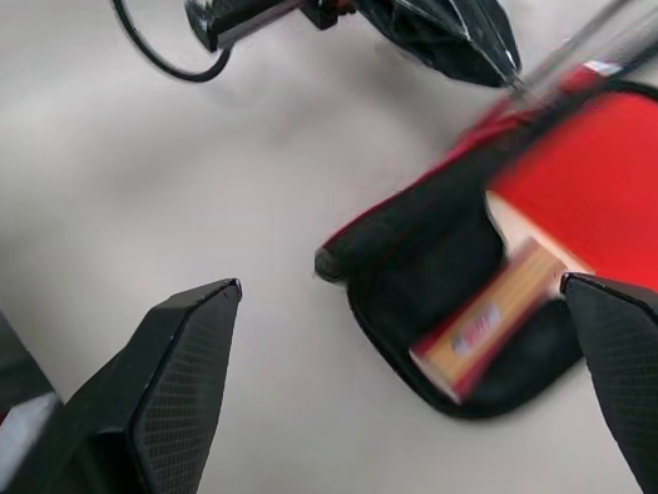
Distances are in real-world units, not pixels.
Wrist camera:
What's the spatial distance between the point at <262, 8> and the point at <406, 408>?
Close to 194 millimeters.
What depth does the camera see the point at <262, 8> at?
Maybe 190 millimeters.
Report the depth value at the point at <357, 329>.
It's 266 millimeters away.
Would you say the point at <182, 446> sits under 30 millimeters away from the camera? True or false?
false
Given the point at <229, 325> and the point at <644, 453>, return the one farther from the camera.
I'd go with the point at <229, 325>.
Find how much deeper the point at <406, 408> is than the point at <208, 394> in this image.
About 162 millimeters further away.
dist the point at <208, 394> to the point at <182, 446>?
It's about 14 millimeters.
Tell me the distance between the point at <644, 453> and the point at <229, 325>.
Somewhere around 76 millimeters.
